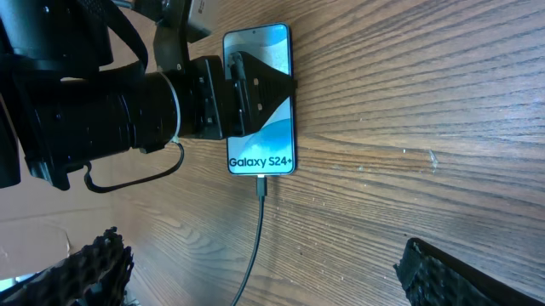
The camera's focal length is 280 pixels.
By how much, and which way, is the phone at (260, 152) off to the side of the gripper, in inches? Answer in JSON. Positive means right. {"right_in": -0.5}
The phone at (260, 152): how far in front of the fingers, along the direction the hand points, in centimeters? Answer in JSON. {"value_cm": 19.6}
